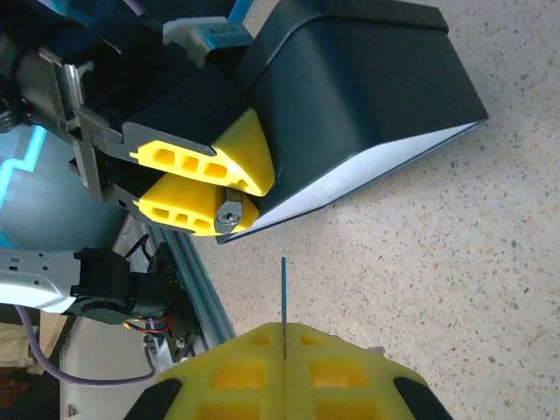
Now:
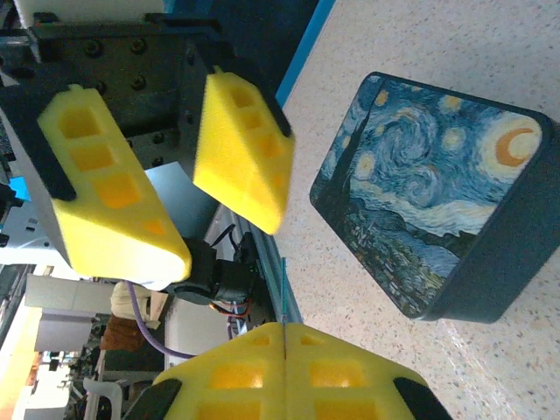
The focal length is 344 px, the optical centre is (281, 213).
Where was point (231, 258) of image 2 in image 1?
[145, 271]
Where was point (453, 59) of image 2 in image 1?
hidden
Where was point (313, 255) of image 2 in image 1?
[239, 258]
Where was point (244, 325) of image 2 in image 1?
[164, 343]
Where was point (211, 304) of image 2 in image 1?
[125, 322]
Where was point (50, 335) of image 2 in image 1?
out of view
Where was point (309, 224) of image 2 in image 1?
hidden
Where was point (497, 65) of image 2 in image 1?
hidden
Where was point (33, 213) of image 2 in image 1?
out of view
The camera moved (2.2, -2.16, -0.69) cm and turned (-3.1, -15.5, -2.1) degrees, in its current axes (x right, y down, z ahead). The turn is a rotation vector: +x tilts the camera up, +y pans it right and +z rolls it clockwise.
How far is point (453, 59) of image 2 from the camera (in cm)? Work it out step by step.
In image 1: hidden, so can't triangulate
Depth by eye ≈ 31.1 cm
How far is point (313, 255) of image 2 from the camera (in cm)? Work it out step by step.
In image 1: (239, 258)
Lens distortion: small
With the camera's turn undone = (239, 258) rotated by (3.1, 15.5, 2.1) degrees = (331, 239)
Shift in x = 331 − 313 = 18 px
Pixels from centre = 331 − 281 = 50 px
Depth = (focal length × move right − pixels from centre × move ahead) / shift = (344 × 2.2 − 50 × (-0.69)) / 18 = (756.8 − (-34.5)) / 18 = 791.3 / 18 = 44.0 cm
